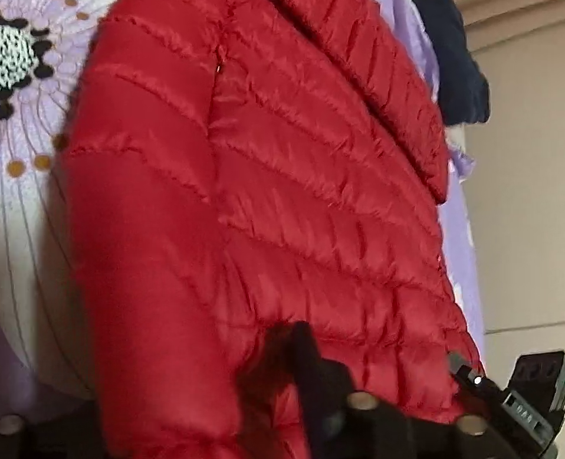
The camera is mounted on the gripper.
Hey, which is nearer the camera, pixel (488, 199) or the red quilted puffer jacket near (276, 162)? The red quilted puffer jacket near (276, 162) sits closer.
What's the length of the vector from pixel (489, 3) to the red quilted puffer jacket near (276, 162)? About 1813 mm.
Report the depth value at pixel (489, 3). It's roughly 1259 mm from the lens.
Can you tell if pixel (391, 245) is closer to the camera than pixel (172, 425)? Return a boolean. false
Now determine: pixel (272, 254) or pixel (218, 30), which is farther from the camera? Pixel (218, 30) sits farther back.
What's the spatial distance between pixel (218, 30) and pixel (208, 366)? Roughly 163 mm.
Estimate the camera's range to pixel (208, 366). Roughly 81 mm.
